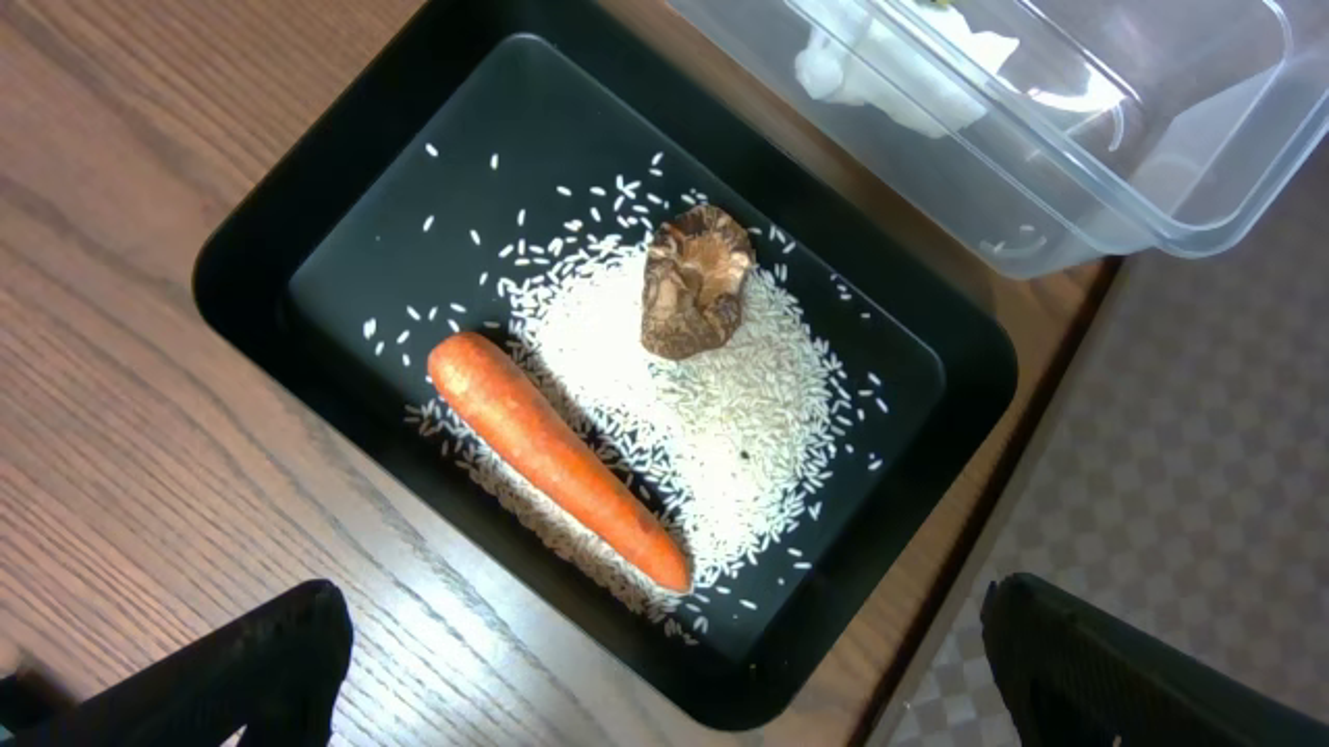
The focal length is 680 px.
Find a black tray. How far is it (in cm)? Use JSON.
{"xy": [520, 79], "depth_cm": 29.4}
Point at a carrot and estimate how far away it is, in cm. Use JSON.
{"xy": [482, 382], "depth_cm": 25.1}
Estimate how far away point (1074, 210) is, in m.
0.23
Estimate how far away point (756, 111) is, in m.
0.30
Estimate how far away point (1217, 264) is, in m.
0.30
